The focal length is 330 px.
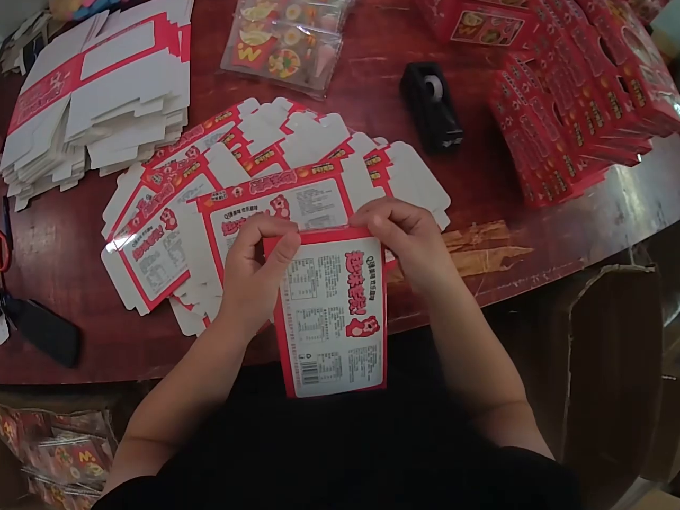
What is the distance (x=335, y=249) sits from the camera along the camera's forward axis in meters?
0.321

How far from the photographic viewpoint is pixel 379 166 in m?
0.469

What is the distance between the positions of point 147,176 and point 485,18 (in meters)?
0.707

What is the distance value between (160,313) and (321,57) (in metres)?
0.495

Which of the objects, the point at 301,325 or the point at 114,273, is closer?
the point at 301,325

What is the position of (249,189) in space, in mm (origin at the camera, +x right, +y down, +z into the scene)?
(-125, -91, 435)

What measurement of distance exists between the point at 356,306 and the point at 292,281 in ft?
0.237

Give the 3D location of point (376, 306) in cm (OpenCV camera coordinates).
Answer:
(4.0, 5.5, 34.6)

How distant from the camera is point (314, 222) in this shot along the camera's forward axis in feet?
1.452

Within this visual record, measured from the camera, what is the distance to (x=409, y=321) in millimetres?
465

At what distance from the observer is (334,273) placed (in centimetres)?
32.7

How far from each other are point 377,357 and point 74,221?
557mm

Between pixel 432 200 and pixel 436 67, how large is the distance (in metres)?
0.222

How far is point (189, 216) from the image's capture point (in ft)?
1.393

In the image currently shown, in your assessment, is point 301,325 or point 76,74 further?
point 76,74

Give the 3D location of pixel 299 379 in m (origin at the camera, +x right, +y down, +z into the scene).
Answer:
(-0.045, 0.144, 0.354)

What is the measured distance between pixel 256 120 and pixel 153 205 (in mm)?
211

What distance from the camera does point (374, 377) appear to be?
1.216 ft

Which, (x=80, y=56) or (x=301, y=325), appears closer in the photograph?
(x=301, y=325)

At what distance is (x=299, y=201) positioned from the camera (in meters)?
0.442

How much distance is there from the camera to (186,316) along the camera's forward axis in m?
0.433
